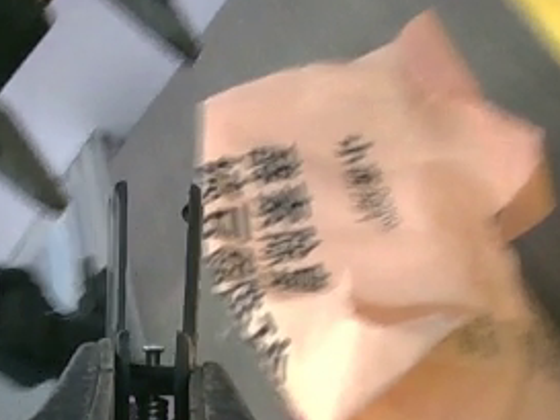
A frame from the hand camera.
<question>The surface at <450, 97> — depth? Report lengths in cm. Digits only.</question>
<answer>38</answer>
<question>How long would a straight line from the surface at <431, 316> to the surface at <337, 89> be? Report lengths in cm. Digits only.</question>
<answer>15</answer>
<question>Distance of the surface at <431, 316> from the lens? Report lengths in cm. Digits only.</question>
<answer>30</answer>
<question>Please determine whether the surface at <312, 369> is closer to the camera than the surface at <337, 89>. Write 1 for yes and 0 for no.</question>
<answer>1</answer>
